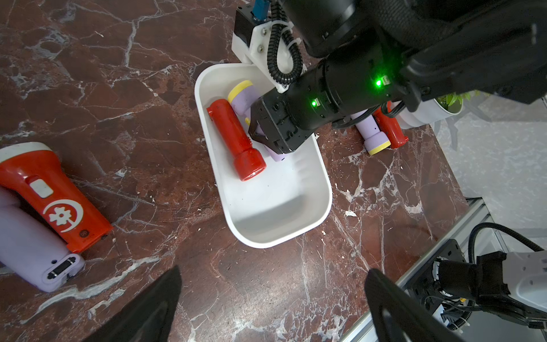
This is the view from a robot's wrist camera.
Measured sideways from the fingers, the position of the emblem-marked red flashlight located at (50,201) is 9.0 in to the left.
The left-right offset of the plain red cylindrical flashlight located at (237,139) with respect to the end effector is 2.0 in to the left.
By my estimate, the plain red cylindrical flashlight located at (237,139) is 11.2 in from the camera.
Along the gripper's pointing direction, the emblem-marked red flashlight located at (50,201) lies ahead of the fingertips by 3.9 in.
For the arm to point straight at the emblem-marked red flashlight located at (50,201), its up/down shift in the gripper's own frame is 1.1 in down.
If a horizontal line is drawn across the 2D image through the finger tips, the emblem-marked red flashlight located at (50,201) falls above it.
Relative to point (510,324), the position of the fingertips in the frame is higher.
